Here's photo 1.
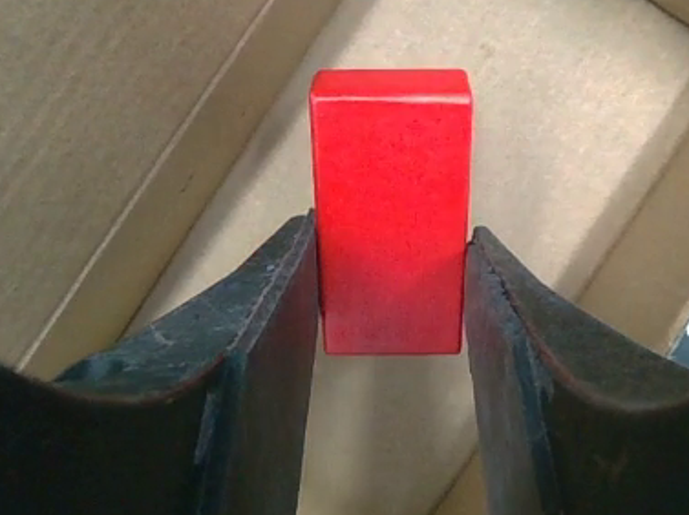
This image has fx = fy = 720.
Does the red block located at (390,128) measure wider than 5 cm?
no
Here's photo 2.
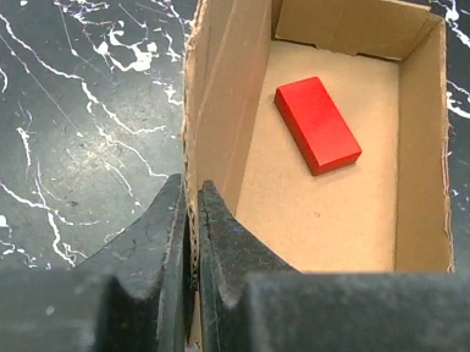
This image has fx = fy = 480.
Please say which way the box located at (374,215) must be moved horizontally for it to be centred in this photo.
left
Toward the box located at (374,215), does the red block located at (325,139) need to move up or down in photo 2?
down
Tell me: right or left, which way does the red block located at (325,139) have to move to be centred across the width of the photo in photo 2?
left
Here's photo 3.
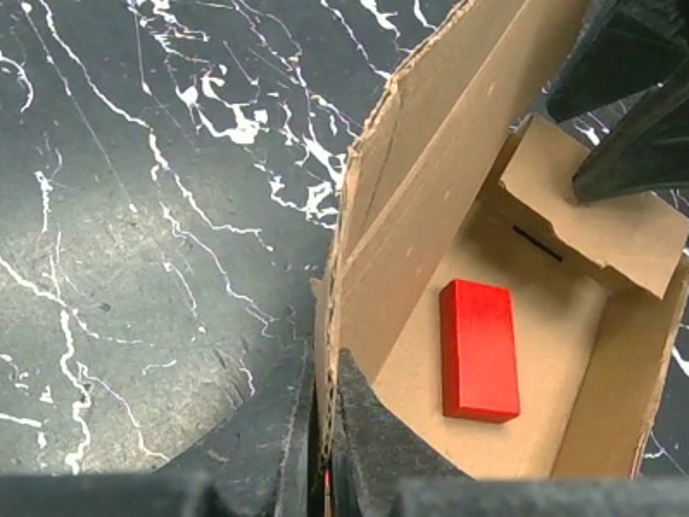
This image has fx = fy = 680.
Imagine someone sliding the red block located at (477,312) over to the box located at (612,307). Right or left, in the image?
right
